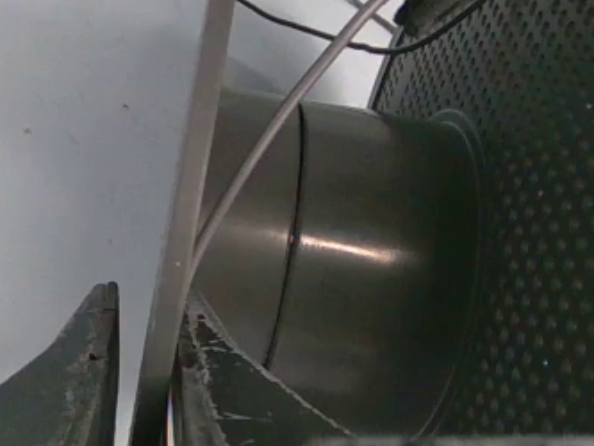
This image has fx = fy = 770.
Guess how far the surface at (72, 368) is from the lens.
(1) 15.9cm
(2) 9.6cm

(2)

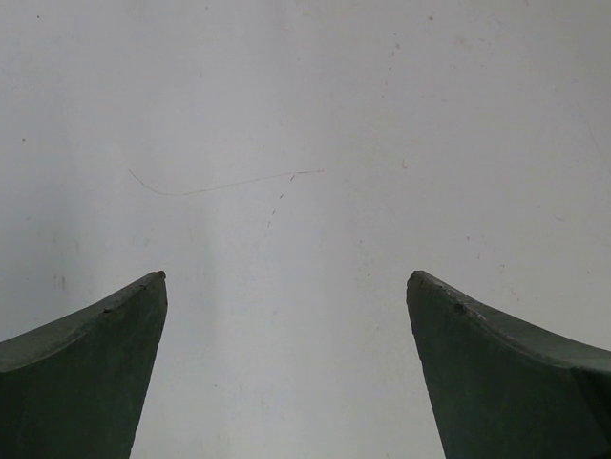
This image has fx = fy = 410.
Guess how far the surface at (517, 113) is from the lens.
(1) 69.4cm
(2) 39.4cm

(2)

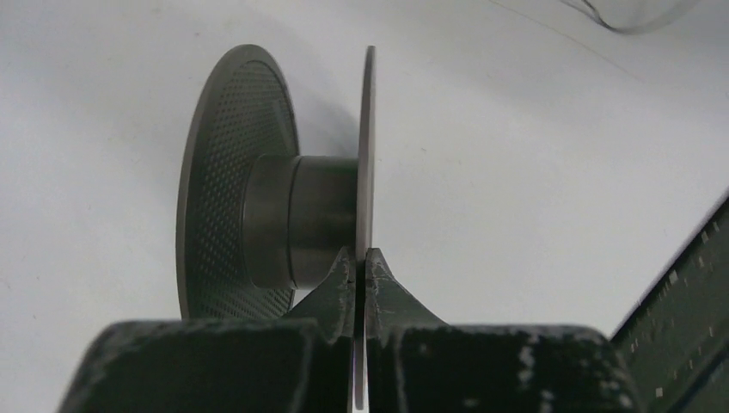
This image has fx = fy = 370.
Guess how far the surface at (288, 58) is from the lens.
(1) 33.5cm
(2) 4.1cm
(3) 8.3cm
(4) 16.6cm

(1)

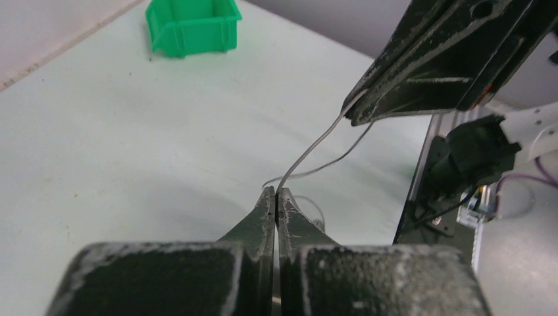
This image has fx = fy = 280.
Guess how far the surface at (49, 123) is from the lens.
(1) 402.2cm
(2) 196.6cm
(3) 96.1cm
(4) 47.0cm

(4)

